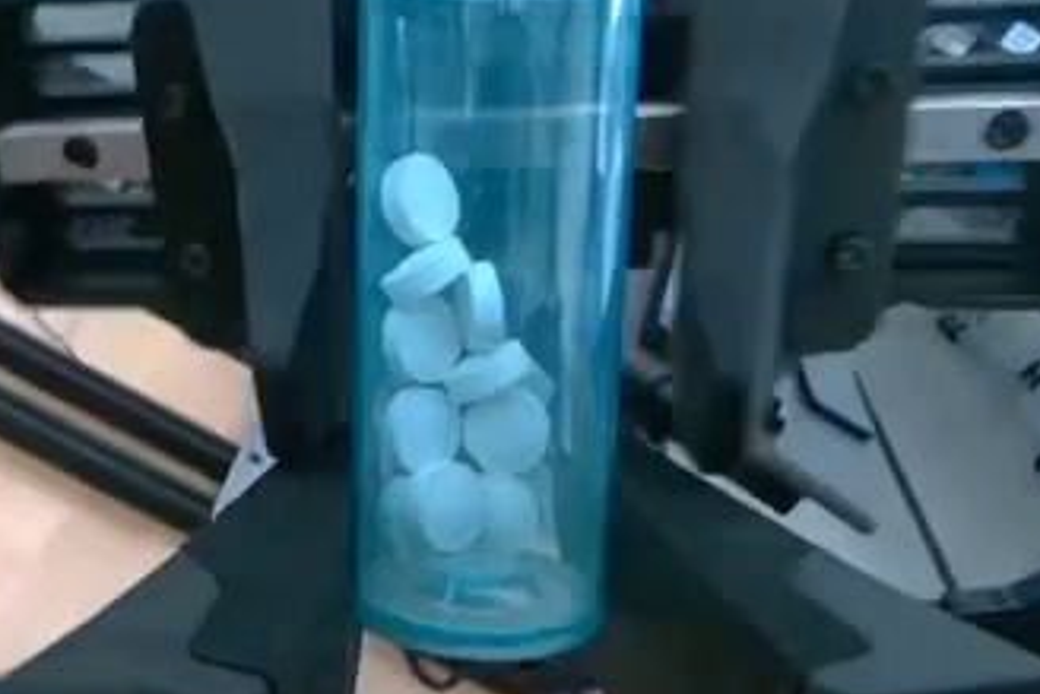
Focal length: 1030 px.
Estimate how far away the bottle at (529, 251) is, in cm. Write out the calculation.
Actual size ≈ 2.4 cm
Edges: (356, 251), (626, 251)
Size in the image = 626 − 356 = 270 px
Depth = focal length × actual size ÷ size in the image = 1030 × 2.4 ÷ 270 = 9.2 cm
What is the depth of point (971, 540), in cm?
332.2
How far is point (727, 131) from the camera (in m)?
0.12
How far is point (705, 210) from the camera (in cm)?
10.7
